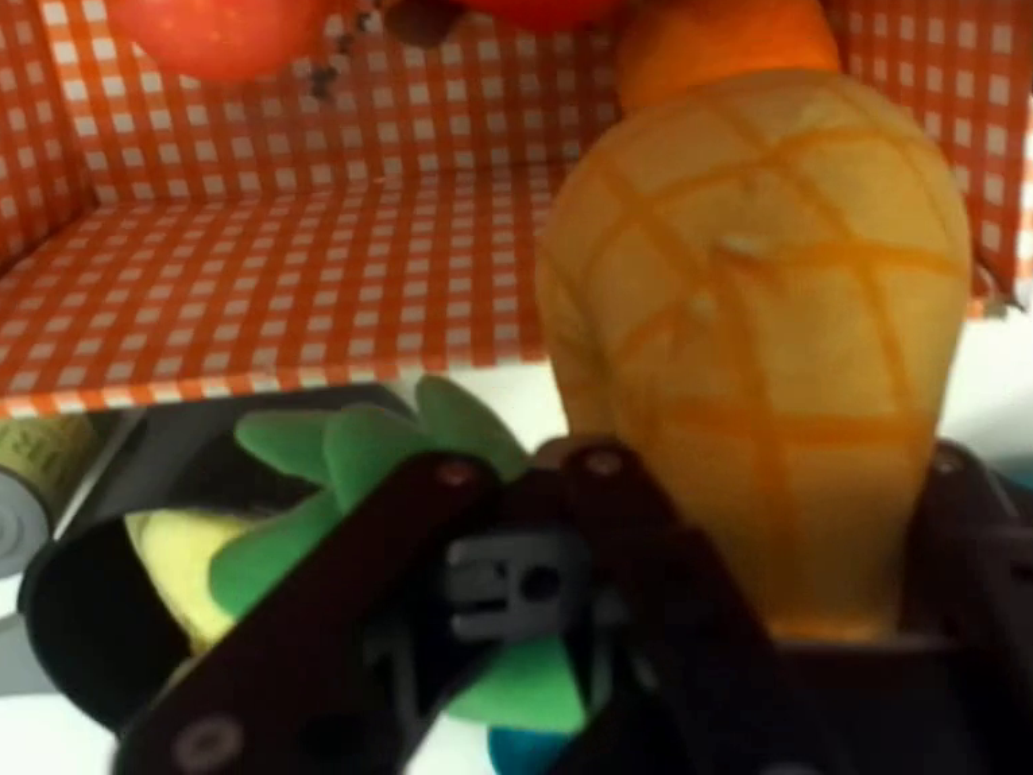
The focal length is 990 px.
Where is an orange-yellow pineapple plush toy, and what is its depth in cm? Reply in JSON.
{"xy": [765, 305], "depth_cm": 11.9}
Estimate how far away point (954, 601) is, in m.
0.11
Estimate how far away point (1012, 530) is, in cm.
10.5
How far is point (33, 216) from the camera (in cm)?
26.7
